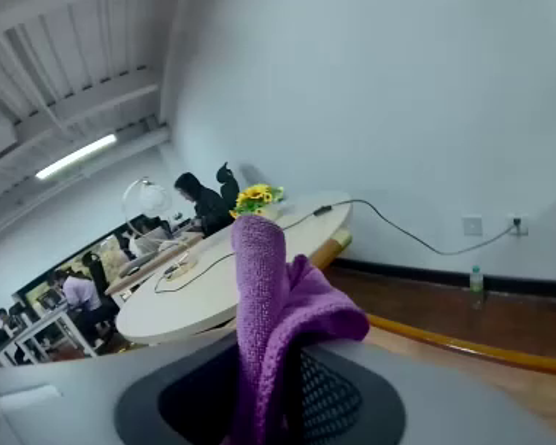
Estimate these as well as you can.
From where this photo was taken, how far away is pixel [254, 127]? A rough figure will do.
160 centimetres
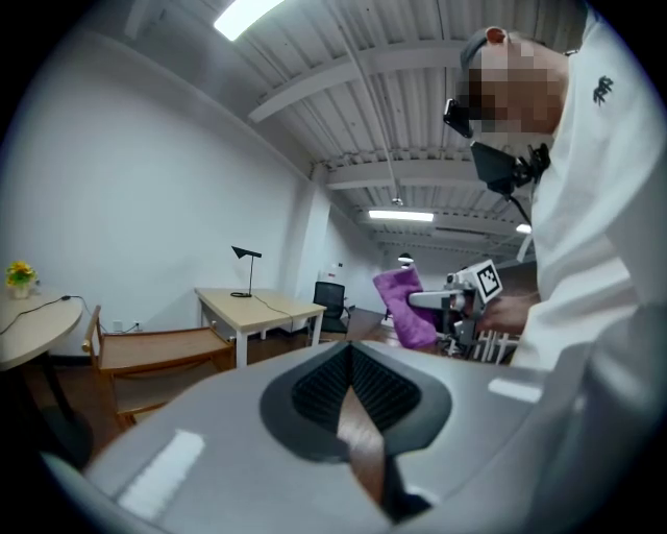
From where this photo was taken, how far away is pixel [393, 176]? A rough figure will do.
183 centimetres
